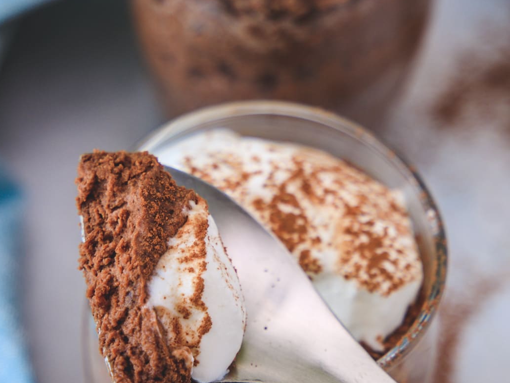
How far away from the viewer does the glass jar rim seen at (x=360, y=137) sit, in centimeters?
28.2 centimeters.
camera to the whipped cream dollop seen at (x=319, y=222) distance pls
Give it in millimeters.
264 millimeters.
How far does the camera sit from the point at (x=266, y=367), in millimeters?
242 millimeters.
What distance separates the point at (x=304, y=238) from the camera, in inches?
10.3 inches.
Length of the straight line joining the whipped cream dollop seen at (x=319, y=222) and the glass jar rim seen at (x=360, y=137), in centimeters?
2.8 centimeters.
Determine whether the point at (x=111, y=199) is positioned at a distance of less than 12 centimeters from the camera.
No.
